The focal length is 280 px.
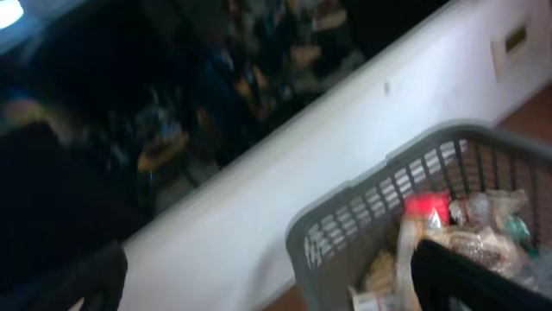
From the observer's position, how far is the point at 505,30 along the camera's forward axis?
763 mm

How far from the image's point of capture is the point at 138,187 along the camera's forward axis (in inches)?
26.85

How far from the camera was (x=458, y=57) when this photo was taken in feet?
2.443

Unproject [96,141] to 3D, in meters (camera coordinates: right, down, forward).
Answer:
(-0.410, -0.034, 0.630)

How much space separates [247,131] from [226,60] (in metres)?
0.177

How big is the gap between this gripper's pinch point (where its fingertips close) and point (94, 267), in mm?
53

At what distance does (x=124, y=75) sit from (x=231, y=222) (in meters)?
0.410

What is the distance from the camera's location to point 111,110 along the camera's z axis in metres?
0.620

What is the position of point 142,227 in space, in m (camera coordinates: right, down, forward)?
(-0.344, 0.183, 0.714)

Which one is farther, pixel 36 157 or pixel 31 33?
pixel 36 157

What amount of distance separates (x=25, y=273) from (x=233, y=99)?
2.136ft

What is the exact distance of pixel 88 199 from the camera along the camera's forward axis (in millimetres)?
659

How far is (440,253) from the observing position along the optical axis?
8.0 cm

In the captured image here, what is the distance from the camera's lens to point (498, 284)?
63mm

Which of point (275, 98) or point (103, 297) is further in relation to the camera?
point (275, 98)

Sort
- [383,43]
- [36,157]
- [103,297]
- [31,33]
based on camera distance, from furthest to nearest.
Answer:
1. [383,43]
2. [36,157]
3. [31,33]
4. [103,297]

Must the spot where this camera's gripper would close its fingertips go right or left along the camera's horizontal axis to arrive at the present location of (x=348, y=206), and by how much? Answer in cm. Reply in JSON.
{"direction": "right", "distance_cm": 15.4}

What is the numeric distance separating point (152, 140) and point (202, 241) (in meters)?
0.268

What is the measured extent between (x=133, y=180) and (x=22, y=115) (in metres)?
0.253

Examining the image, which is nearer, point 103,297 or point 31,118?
point 103,297

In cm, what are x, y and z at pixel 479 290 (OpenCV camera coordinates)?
(4.7, 3.1, 6.5)

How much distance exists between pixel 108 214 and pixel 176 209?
0.547 feet

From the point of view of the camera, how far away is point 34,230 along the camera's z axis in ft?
2.116

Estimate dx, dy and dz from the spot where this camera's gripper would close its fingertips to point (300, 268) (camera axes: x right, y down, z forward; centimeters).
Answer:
(4.3, 16.5, 40.2)

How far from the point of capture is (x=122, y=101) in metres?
0.621

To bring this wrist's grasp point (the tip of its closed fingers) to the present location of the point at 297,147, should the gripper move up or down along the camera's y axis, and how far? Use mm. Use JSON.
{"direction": "up", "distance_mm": 55}

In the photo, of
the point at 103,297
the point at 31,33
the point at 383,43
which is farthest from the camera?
the point at 383,43
